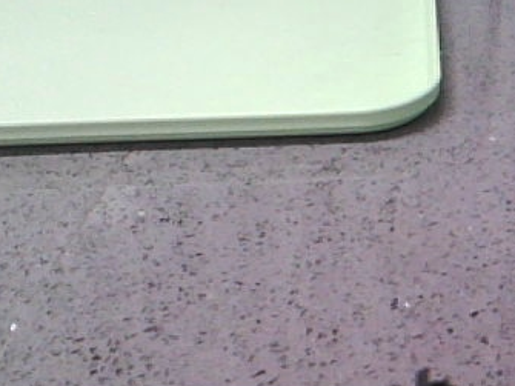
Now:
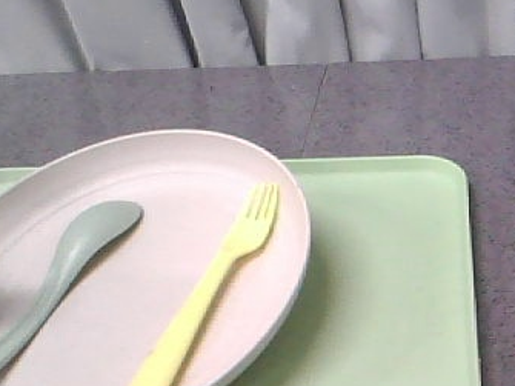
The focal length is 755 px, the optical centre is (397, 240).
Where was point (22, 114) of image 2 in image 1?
out of view
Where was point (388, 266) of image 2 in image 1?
[344, 17]
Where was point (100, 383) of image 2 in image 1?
[13, 92]
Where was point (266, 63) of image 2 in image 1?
out of view
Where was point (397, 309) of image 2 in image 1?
[352, 41]
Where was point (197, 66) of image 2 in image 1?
out of view
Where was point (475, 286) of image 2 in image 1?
[439, 28]
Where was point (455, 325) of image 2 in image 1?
[416, 47]
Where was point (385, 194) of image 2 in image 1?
out of view
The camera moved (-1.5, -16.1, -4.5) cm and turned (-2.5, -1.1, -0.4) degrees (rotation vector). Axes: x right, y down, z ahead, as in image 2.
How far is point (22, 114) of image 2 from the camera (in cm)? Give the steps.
Match in image 1: out of view, so can't triangulate
Depth ≈ 67.6 cm
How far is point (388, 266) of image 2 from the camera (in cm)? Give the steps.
Match in image 1: (344, 17)
Lens distortion: small
Without the rotation = (344, 17) rotated by (2.5, 1.1, 0.4) degrees = (360, -19)
Shift in y = -19 − 266 = -285 px
Pixels from centre = -19 − 240 = -259 px
Depth = (focal length × move down − pixels from centre × move ahead) ÷ shift = (755 × (-16.1) − (-259) × (-4.5)) ÷ (-285) = (-12155.5 − 1165.5) ÷ (-285) = -13321 ÷ (-285) = 46.7 cm
